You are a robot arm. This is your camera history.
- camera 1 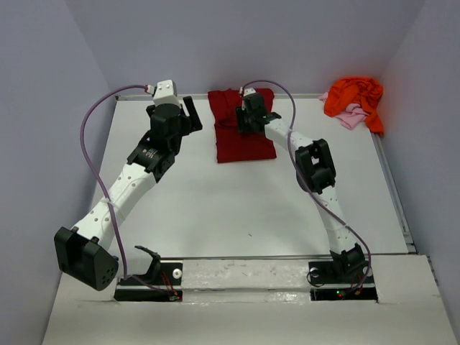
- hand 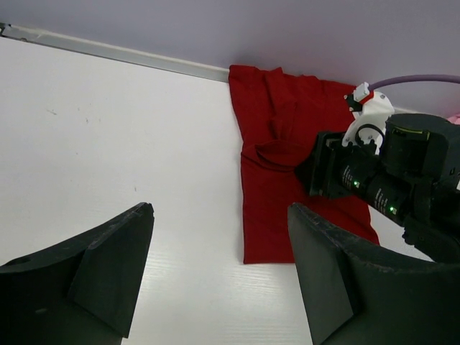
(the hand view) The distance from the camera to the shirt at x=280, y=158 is 0.49 meters.
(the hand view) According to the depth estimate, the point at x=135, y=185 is 0.43 meters from the camera.
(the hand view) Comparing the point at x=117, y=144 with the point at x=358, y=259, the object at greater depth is the point at x=117, y=144.
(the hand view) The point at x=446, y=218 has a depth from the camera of 0.26 meters.
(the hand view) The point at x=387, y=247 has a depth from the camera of 0.49 meters.
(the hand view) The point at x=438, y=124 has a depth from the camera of 0.27 meters.
